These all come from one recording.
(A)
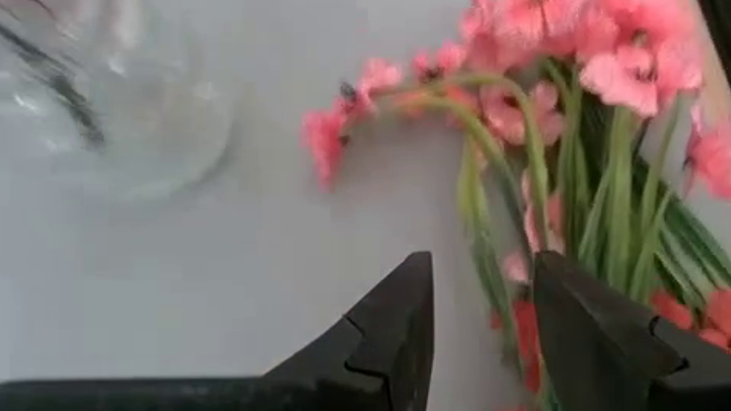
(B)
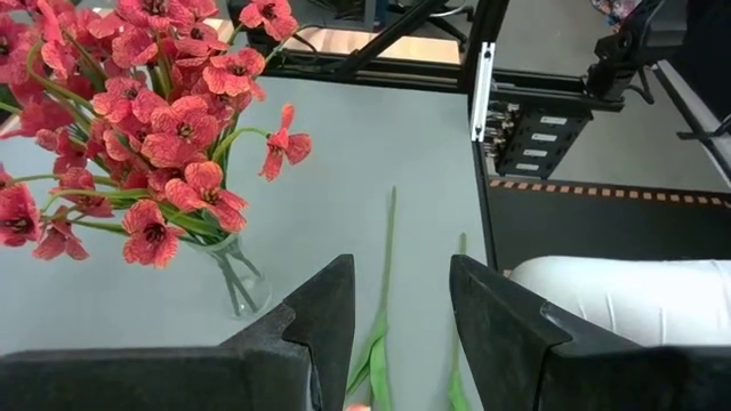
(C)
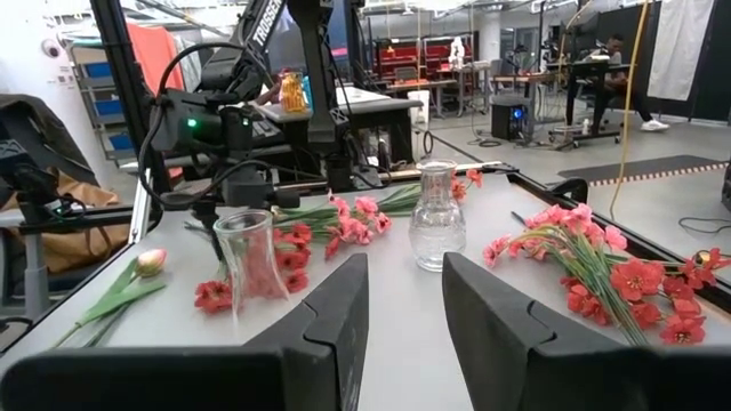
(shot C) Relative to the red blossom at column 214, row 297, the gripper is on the right.
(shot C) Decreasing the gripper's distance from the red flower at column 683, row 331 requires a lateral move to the right.
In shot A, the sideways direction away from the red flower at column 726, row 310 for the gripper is left.
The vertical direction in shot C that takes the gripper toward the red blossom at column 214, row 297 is down.
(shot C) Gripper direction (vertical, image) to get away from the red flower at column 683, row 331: up.
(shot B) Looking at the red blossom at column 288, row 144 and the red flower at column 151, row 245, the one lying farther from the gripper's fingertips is the red flower.
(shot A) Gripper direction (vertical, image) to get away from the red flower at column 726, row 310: up.
